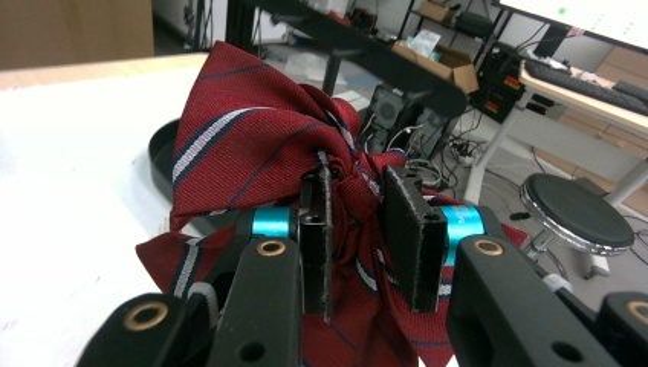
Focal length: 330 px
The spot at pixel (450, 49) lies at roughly 260.2 cm from the camera.
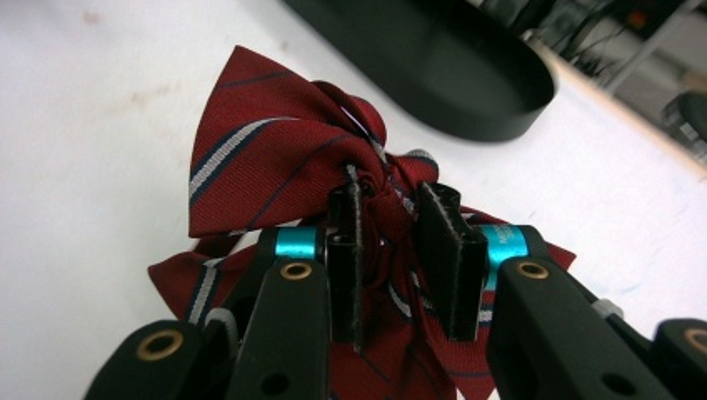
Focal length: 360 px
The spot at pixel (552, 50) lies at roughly 151.2 cm from the camera.
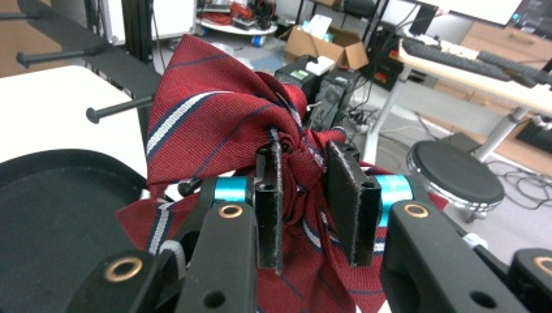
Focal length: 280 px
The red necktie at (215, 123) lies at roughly 10.2 cm from the camera.
